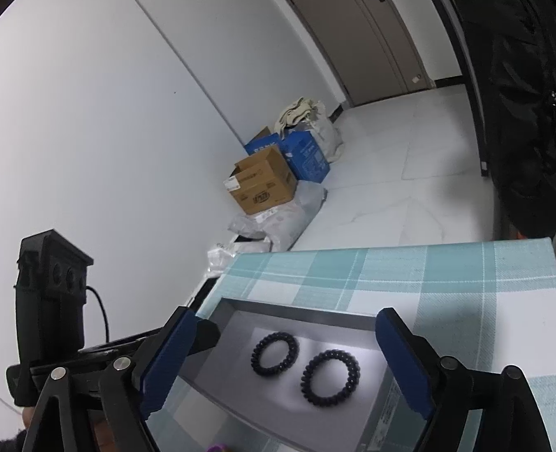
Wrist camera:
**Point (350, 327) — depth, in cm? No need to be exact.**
17 cm

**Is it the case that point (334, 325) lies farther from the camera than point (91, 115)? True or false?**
False

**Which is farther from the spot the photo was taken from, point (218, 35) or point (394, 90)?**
Point (394, 90)

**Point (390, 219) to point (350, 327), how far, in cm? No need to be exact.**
82 cm

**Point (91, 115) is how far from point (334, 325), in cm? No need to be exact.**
111 cm

